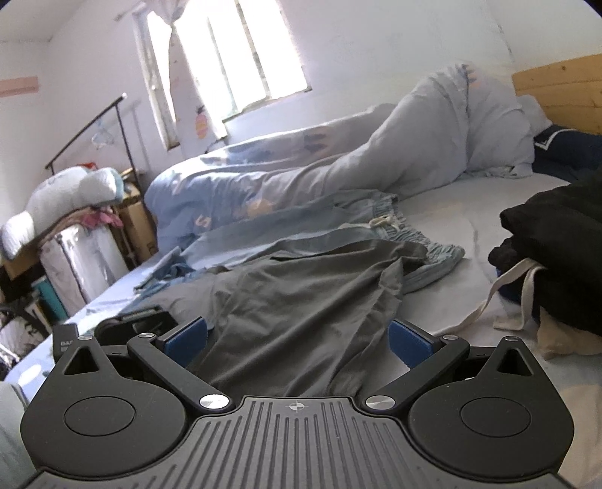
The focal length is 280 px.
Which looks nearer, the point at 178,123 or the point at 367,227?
the point at 367,227

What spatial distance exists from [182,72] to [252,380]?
1.546 metres

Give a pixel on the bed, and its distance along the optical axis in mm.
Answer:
[463,211], 554 mm

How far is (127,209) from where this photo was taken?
1.333 m

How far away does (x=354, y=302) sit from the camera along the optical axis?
1.088 ft

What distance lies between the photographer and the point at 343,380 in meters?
0.238

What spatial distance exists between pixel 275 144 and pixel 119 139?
124.6cm

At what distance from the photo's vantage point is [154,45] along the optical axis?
4.152 feet

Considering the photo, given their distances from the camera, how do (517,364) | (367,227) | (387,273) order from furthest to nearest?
1. (367,227)
2. (387,273)
3. (517,364)

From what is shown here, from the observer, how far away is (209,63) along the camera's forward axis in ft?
4.238

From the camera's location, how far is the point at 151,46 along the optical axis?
1.270 meters

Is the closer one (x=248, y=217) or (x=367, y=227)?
(x=367, y=227)

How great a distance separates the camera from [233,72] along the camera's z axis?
131.7cm

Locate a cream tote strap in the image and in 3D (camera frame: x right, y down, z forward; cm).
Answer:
(527, 286), at (22.1, 3.2, 20.4)

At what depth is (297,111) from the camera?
4.176 ft

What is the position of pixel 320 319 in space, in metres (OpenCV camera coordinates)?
(0.026, 0.073, 0.308)

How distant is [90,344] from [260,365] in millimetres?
217

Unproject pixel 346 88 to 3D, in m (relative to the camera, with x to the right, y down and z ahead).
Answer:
(0.236, -0.778, 1.171)

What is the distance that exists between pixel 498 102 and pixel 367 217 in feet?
1.931
